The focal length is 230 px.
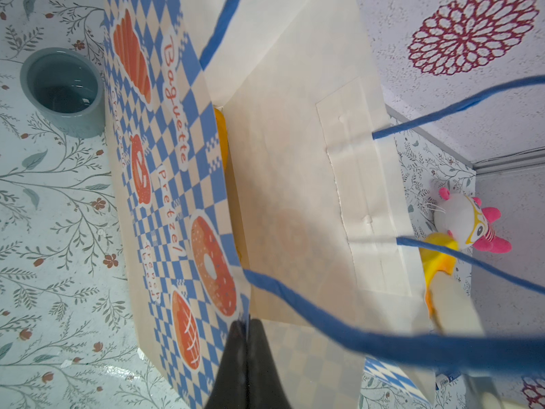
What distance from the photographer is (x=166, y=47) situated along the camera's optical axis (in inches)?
3.70

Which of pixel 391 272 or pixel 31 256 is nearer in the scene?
pixel 391 272

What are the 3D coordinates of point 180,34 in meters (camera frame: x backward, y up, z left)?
(-0.084, 0.062, 0.036)

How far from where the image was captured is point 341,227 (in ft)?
0.616

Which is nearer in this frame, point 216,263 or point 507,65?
point 216,263

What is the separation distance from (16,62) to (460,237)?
88.0cm

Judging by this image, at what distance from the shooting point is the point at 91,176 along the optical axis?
29.6 centimetres

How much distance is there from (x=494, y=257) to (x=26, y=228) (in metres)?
1.074

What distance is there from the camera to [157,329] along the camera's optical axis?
0.688 ft

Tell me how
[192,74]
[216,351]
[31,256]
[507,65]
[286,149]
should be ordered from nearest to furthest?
[192,74], [216,351], [286,149], [31,256], [507,65]

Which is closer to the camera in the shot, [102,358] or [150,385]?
[102,358]

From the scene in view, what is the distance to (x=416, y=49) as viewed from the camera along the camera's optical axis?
495 millimetres

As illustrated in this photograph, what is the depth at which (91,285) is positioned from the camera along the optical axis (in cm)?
28.7

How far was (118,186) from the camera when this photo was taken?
0.845 feet

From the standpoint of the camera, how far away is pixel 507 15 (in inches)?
16.49

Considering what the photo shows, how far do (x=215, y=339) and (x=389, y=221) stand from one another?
0.423 ft

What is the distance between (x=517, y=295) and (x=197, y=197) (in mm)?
917

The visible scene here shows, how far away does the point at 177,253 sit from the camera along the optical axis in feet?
0.437

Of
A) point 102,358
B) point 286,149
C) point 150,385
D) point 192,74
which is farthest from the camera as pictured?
point 150,385

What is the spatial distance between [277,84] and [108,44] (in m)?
0.142

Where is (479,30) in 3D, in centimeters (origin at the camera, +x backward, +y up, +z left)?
(-44.6, 29.0, -36.6)

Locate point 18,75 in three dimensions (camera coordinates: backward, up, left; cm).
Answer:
(-26.6, 16.2, 33.8)

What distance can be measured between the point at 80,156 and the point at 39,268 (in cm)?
14.5
